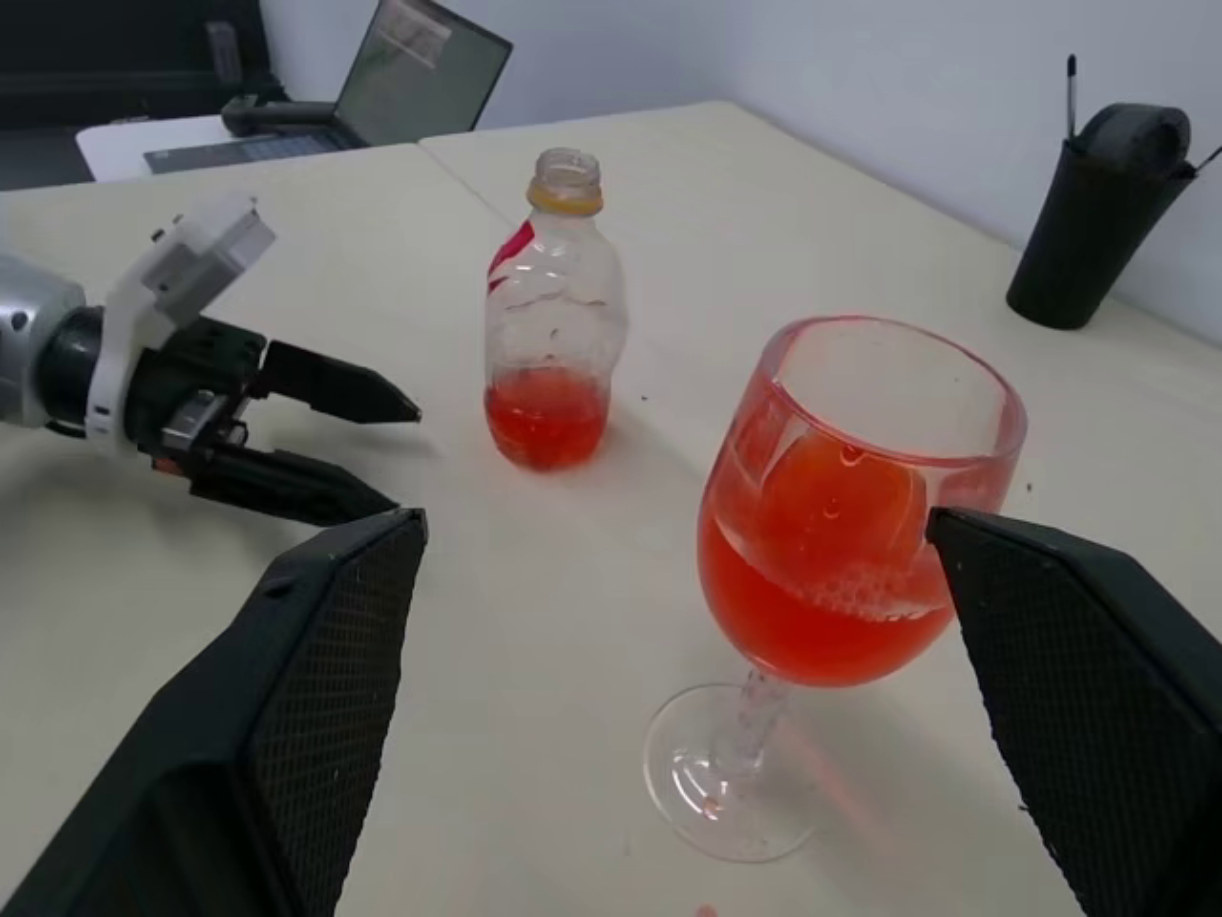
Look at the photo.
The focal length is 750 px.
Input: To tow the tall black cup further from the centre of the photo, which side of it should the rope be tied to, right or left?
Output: right
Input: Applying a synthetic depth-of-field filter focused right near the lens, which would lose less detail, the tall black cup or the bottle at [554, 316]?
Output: the bottle
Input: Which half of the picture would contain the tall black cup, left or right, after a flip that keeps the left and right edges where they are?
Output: right
